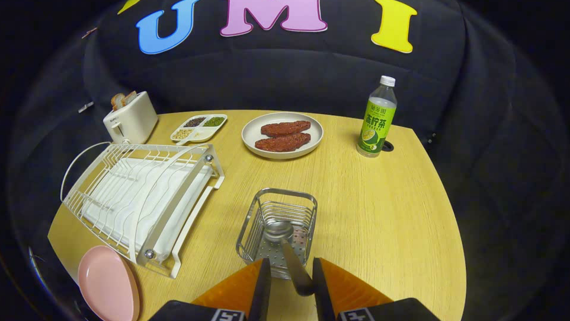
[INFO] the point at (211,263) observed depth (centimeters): 23.8
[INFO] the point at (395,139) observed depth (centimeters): 50.1
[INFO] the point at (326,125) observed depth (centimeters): 55.2
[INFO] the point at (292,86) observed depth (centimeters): 62.2
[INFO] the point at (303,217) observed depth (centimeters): 26.6
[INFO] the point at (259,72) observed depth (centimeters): 59.6
